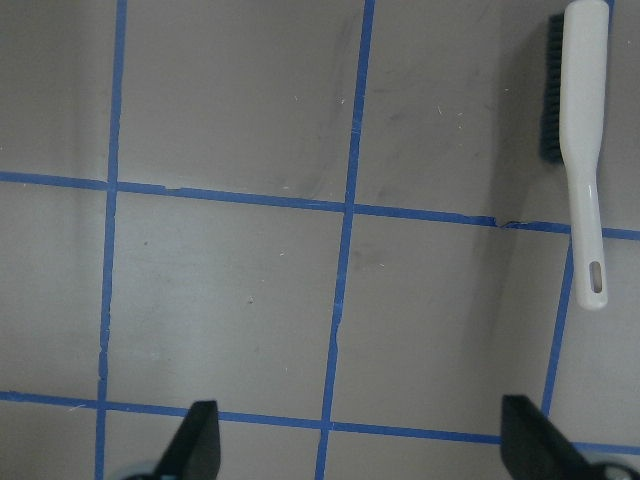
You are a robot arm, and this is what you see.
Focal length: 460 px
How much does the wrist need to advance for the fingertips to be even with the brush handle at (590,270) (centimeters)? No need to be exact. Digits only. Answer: 25
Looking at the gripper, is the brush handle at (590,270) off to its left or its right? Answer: right
